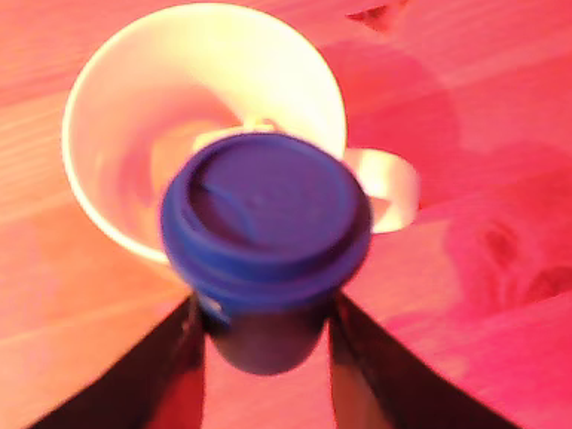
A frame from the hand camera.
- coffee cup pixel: (187, 125)
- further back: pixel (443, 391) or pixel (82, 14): pixel (82, 14)
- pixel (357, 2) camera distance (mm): 292
